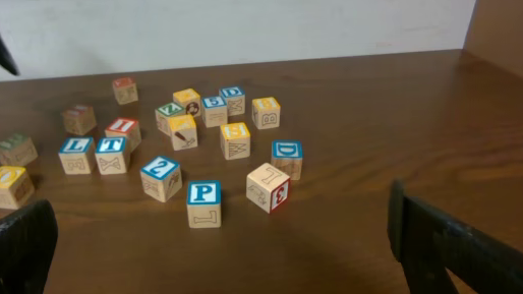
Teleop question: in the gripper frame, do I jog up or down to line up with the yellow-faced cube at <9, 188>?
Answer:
Down.
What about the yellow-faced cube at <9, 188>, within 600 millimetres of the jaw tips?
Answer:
Yep.
